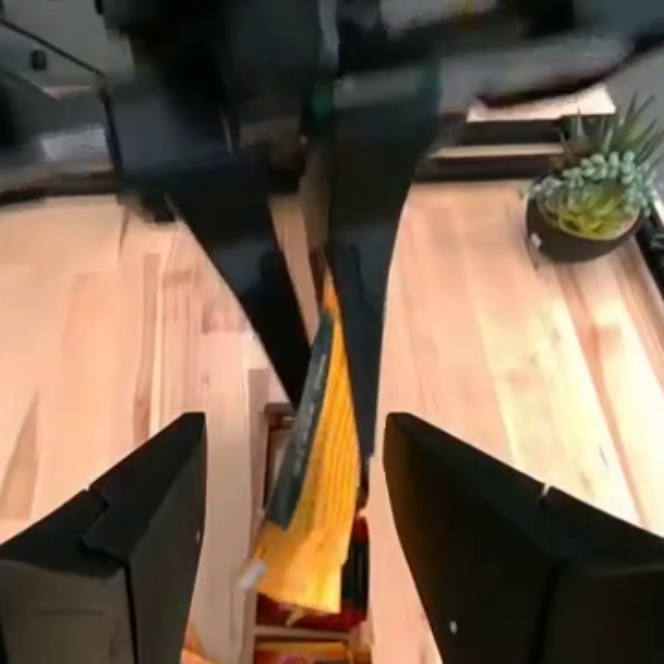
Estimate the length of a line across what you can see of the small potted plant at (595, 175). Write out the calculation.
True size ≈ 8.7 cm
Opposite edges: (563, 155), (646, 207)
Size in pixels = √((646 − 563)² + (207 − 155)²) = 98 px
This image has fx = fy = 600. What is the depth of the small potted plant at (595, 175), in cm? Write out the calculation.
Depth = focal length × true size ÷ size in pixels = 600 × 8.7 ÷ 98 = 53.3 cm
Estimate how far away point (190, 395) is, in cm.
54.0
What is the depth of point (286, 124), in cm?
14.2
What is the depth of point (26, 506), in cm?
49.3
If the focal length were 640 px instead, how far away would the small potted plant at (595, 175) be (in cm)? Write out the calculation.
Depth = focal length × true size ÷ size in pixels = 640 × 8.7 ÷ 98 = 56.8 cm
